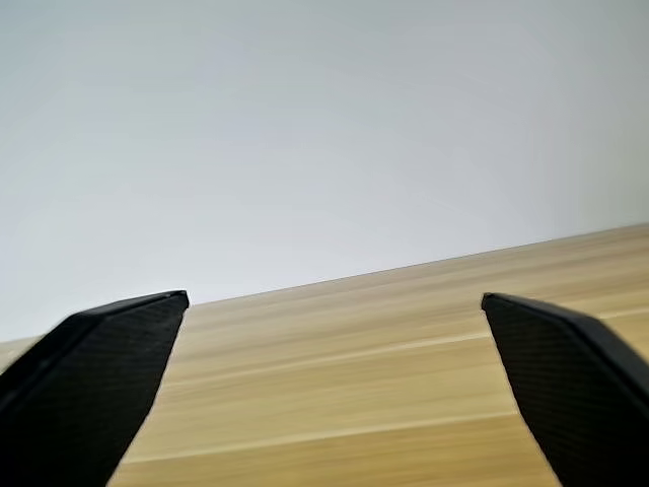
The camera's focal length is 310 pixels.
[request] How far are the plain wall at column 325, row 122 and the point at column 429, row 199 from each other?
[reply] 8.9 in
[request] Estimate the distance between the camera and the plain wall at column 325, row 122.
[reply] 20.2 in
[request] Depth-wise, which is further back, the point at column 429, row 199 or the point at column 582, row 403?
[reply] the point at column 429, row 199
[request] Can you tell how far the point at column 328, row 78 is from the camera?
[reply] 19.6 in
[request] What's the depth of the point at column 574, row 425 in this frame?
[reply] 2.4 in
[request] Which object, the point at column 117, row 330 or the point at column 319, row 275, has more distance to the camera?
[reply] the point at column 319, row 275
